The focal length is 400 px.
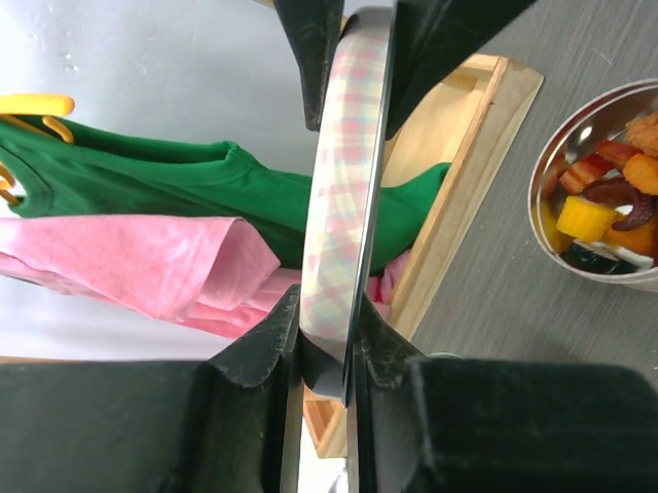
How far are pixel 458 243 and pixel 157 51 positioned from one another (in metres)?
0.456

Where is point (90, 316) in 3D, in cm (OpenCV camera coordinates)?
(-37.8, 10.9, 63.4)

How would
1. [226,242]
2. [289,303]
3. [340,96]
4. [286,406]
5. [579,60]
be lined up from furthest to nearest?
1. [579,60]
2. [226,242]
3. [289,303]
4. [340,96]
5. [286,406]

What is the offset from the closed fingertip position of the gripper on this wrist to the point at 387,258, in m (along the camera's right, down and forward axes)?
(0.078, -0.004, 0.383)

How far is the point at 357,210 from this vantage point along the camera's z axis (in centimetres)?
9.0

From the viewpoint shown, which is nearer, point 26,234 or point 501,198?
point 26,234

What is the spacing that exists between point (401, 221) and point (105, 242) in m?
0.310

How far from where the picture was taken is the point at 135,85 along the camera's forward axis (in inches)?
20.90

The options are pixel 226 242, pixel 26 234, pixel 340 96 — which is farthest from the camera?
pixel 226 242

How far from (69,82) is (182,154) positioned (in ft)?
0.946

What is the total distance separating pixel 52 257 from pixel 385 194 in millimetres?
341

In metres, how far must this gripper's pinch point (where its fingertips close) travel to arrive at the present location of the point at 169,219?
0.216

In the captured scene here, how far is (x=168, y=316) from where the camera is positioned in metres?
0.312

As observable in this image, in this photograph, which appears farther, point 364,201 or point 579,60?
point 579,60

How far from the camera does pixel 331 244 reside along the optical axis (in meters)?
0.091

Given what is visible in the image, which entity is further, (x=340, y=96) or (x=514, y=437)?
(x=340, y=96)

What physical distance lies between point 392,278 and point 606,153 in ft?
0.976

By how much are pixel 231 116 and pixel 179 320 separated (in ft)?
1.207

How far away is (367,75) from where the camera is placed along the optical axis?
3.66 inches

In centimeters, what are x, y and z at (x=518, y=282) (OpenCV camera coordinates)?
(18.7, 3.4, 39.7)

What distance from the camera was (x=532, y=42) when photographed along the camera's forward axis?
1.425ft

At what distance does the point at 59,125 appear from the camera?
0.970ft

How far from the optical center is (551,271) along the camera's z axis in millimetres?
368

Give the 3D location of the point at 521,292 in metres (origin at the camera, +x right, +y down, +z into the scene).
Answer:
(0.188, 0.043, 0.392)

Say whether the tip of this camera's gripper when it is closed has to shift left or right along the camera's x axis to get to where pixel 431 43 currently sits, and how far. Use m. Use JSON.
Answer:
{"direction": "right", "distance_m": 0.027}

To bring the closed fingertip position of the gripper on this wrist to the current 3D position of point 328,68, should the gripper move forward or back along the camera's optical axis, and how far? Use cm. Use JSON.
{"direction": "back", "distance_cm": 4.3}

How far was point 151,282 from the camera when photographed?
12.19 inches
